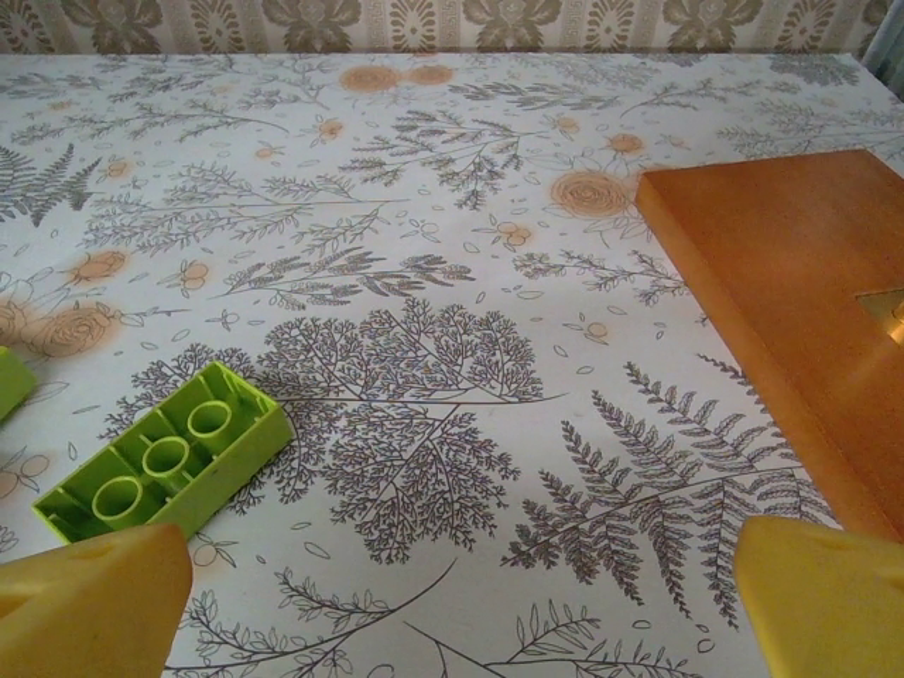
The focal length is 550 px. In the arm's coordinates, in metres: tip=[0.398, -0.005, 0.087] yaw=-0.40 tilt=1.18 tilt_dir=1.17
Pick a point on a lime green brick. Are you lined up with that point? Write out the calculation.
Lime green brick: at (163, 466)
Where the gripper would land, going straight down: (463, 655)
Offset right in the image: about -0.090 m
Offset up in the image: about 0.048 m
Image right, in the arm's axes = (cos(yaw), sin(yaw)) = (cos(-0.40), sin(-0.40)) = (0.921, -0.389)
Image up, in the arm's axes = (-sin(yaw), cos(yaw)) = (0.389, 0.921)
Move = offset right * image right + offset up * image up = -0.090 * (0.921, -0.389) + 0.048 * (0.389, 0.921) = (-0.064, 0.079) m
Goal = tip + move = (0.398, -0.005) + (-0.064, 0.079) = (0.334, 0.074) m
Distance to move = sqrt((-0.064)^2 + 0.079^2) = 0.102 m
Lined up (within 0.02 m)? 0.102 >= 0.02, so no
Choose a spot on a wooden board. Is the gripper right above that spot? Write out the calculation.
Wooden board: at (791, 297)
Where the gripper would land, going straight down: (463, 655)
Offset right in the image: about 0.131 m
Offset up in the image: about 0.117 m
Image right, in the arm's axes = (cos(yaw), sin(yaw)) = (cos(-0.40), sin(-0.40)) = (0.921, -0.389)
Image up, in the arm's axes = (-sin(yaw), cos(yaw)) = (0.389, 0.921)
Move = offset right * image right + offset up * image up = 0.131 * (0.921, -0.389) + 0.117 * (0.389, 0.921) = (0.166, 0.057) m
Goal = tip + move = (0.398, -0.005) + (0.166, 0.057) = (0.564, 0.052) m
Distance to move = sqrt(0.166^2 + 0.057^2) = 0.176 m
Lined up (within 0.02 m)? 0.176 >= 0.02, so no
